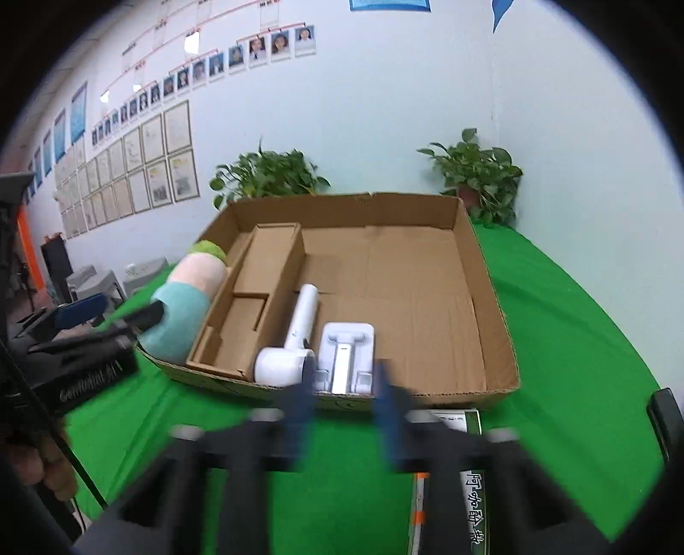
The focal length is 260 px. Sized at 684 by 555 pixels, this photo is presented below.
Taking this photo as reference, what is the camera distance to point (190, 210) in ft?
4.461

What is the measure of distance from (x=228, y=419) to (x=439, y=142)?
122.8 cm

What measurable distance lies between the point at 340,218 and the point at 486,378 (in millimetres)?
344

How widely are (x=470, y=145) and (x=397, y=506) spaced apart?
110.7cm

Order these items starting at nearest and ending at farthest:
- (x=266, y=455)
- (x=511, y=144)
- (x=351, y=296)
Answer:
1. (x=266, y=455)
2. (x=351, y=296)
3. (x=511, y=144)

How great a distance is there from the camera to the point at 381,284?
14.23 inches

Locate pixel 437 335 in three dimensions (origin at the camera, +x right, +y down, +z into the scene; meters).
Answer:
(0.111, 0.051, 0.297)

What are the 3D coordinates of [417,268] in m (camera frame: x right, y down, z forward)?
(0.108, -0.036, 0.375)

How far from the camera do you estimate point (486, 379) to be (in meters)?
0.248

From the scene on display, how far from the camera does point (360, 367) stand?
26.6 cm

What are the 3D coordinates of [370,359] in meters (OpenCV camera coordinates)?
(0.027, 0.071, 0.272)

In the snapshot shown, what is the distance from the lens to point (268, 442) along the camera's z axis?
0.067m

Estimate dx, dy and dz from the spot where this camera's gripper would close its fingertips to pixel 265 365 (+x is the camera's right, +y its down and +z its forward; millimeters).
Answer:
(-77, 33, 108)

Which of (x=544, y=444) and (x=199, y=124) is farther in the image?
(x=199, y=124)

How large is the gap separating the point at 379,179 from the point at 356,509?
120.8 centimetres

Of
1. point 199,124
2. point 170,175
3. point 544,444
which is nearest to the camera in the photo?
point 544,444

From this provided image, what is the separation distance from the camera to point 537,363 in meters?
0.268

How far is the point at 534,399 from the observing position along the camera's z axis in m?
0.225

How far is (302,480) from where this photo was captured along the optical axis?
0.186 metres

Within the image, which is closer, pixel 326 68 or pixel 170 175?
pixel 326 68

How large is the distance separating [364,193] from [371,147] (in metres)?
0.815

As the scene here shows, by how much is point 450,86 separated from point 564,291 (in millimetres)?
996

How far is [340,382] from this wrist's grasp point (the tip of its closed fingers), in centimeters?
13.4

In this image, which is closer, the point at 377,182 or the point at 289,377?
the point at 289,377

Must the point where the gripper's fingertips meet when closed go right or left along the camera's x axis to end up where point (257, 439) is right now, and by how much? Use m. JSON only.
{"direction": "left", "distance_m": 0.027}

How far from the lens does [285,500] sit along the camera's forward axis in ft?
0.550

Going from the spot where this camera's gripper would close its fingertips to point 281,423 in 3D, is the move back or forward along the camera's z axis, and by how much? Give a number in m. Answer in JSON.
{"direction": "back", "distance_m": 0.055}
